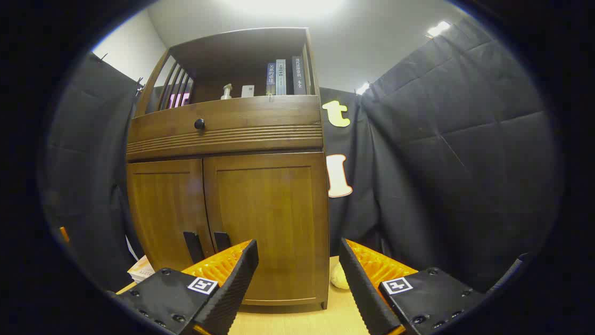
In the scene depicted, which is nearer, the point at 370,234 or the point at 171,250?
the point at 171,250

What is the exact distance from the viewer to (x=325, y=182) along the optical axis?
0.385 m

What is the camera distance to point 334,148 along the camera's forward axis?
3.817 feet

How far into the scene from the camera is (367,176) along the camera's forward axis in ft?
3.724

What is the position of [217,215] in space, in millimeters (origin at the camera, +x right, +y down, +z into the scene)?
(-187, 126, 353)

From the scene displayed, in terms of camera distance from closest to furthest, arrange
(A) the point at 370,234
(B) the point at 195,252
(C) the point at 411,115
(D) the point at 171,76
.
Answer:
(B) the point at 195,252 < (D) the point at 171,76 < (C) the point at 411,115 < (A) the point at 370,234

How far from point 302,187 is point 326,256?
0.705 ft

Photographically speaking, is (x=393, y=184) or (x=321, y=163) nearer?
(x=321, y=163)

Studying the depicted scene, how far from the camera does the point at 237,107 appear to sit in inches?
14.84

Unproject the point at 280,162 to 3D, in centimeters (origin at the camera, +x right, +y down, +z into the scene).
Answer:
(-3.8, -1.3, 37.7)

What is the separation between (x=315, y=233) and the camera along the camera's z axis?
0.375 m

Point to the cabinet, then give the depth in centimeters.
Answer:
[229, 198], 36.0 centimeters

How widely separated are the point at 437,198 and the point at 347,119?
92.3cm

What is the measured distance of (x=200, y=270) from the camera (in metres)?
0.078

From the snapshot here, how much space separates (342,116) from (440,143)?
2.588 feet

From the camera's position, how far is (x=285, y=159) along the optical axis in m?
0.378

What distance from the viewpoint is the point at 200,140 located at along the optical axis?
1.167ft

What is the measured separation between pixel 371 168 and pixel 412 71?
81.9 centimetres
